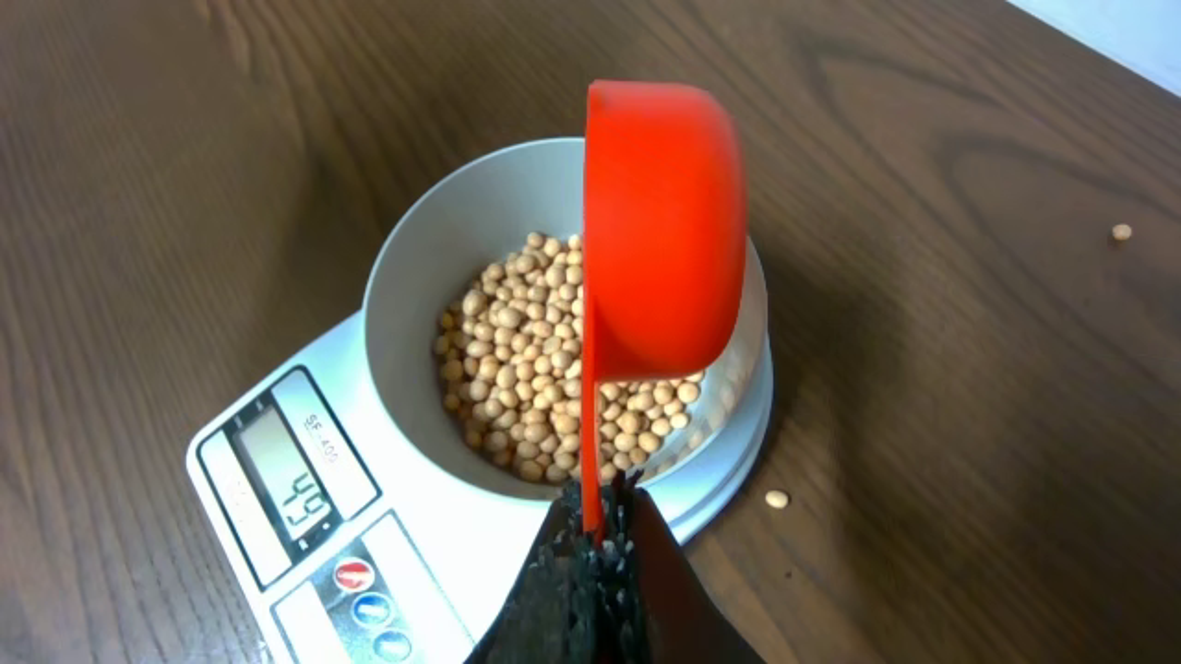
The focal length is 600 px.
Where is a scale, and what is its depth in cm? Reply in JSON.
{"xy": [375, 550], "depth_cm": 21.2}
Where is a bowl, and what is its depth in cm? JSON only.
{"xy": [510, 196], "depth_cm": 21.1}
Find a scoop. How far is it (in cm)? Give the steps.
Location: (667, 183)
Endpoints: (586, 307), (737, 309)
Size in the image = √((737 − 586)² + (309 − 307)²) = 151 px
True size ≈ 2.7 cm
Distance = focal length × true size ÷ size in the image = 600 × 2.7 ÷ 151 = 10.7 cm
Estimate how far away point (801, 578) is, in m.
0.217
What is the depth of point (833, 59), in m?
0.318
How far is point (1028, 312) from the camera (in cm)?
25.3
